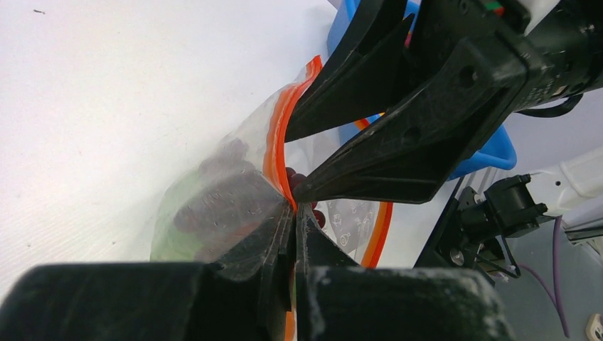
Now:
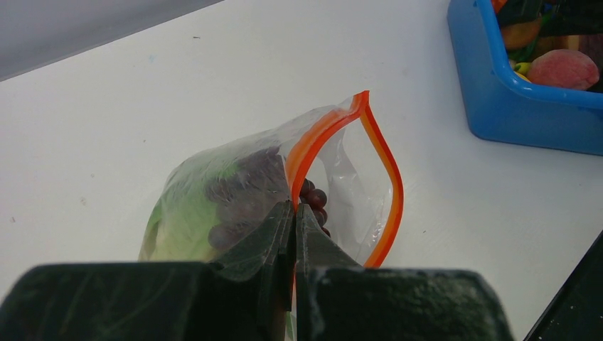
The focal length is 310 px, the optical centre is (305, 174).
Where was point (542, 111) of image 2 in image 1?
hidden
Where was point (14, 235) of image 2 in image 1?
out of view
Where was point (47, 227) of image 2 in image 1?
out of view
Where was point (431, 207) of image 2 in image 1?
hidden
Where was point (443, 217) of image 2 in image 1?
hidden
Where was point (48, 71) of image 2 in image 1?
out of view
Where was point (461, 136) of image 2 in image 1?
hidden
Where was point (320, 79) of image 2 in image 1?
[204, 90]
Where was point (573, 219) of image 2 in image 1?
[411, 232]
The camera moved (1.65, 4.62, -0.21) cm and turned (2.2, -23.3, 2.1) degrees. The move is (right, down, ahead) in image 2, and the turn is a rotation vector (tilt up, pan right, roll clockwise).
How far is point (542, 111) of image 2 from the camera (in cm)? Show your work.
Same point in image 1: hidden, so can't triangulate
Depth by eye: about 37.5 cm
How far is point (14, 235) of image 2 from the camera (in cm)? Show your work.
Same point in image 1: out of view, so can't triangulate
Depth by eye: about 34.4 cm
